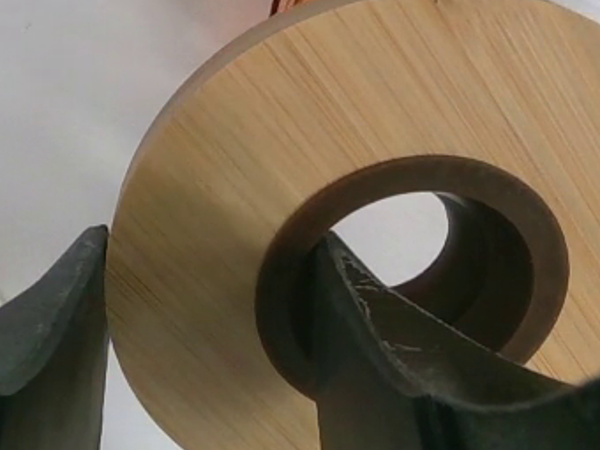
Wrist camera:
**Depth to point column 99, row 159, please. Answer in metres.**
0.330m

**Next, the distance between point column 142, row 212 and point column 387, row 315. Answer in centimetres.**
5.2cm

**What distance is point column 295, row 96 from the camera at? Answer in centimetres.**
12.2cm

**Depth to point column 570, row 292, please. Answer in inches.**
5.7in

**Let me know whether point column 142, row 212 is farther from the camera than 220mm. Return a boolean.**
false

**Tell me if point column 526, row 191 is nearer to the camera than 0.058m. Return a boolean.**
false

